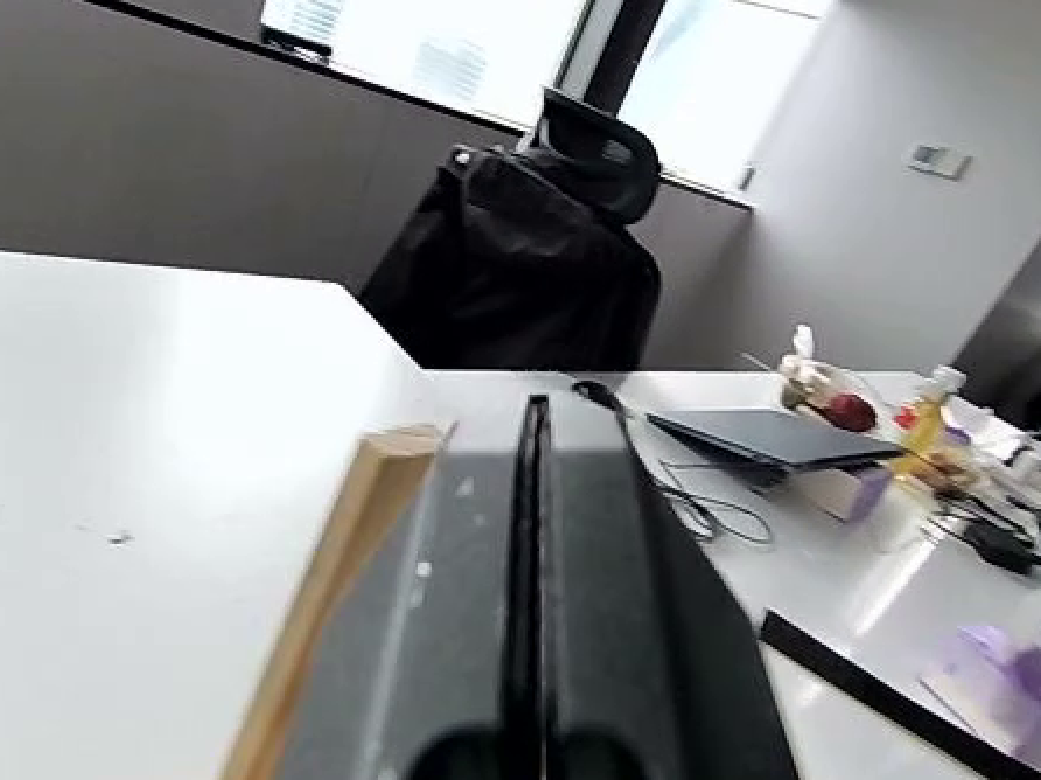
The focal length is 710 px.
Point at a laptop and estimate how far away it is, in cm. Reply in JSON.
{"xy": [773, 449], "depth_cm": 88.7}
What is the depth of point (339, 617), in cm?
6.7
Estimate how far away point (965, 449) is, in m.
1.272
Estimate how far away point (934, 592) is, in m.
0.847
